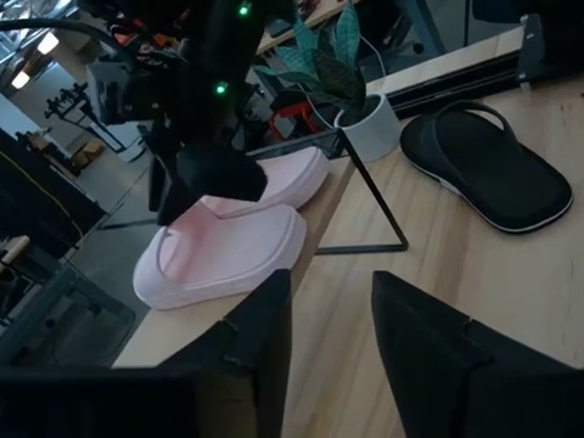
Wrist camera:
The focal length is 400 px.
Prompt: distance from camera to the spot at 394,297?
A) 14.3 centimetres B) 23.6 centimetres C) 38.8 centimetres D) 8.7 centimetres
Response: D

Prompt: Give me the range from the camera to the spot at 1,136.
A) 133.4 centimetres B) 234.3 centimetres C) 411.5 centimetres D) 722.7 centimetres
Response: C

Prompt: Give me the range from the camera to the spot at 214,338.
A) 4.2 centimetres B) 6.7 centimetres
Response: B

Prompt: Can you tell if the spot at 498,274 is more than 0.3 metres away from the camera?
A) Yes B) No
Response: A

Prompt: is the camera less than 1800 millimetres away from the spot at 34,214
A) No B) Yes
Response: A

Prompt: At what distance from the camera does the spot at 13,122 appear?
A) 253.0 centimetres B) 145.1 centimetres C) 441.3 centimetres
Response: C

